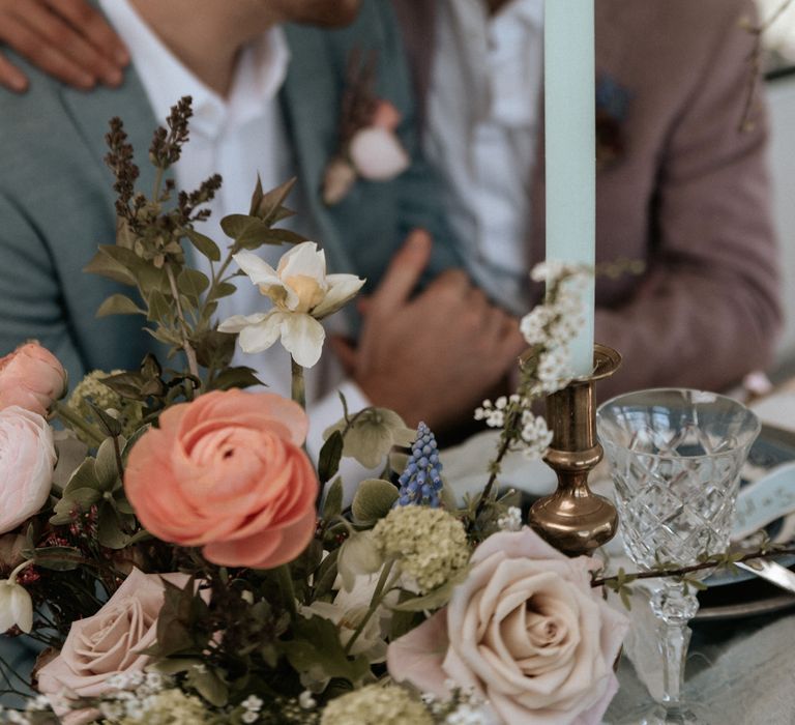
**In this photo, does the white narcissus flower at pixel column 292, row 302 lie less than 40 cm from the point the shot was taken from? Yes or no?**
No.

